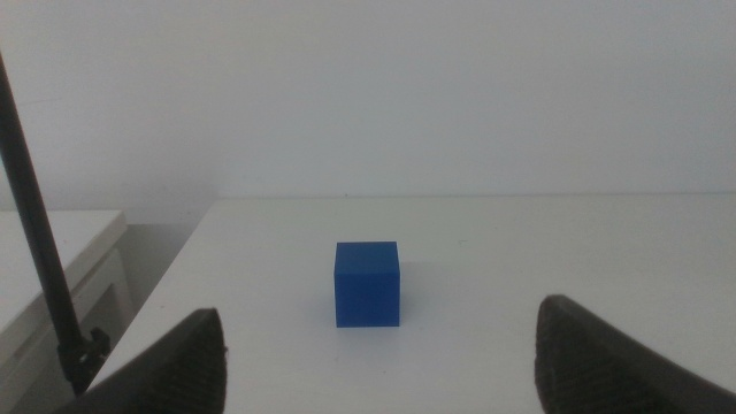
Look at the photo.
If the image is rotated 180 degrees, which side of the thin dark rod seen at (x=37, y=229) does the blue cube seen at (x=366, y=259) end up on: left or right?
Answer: left
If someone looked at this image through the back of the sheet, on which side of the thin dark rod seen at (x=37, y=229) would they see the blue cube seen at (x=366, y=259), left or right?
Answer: left
